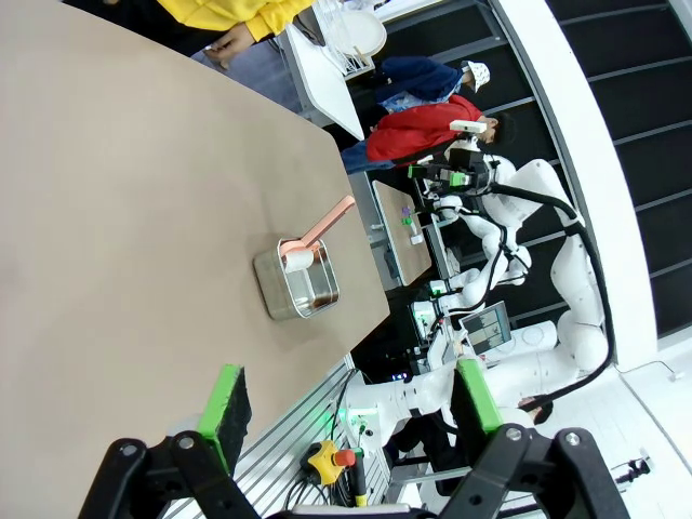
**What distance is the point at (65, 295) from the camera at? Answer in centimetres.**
28.9 cm

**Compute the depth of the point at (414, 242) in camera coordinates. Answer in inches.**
100.1 in

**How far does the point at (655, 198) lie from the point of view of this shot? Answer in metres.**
3.322 m

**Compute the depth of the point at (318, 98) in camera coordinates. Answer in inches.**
48.3 in

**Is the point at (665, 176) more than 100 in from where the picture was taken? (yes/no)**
yes

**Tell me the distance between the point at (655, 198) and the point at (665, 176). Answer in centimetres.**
28.9 cm

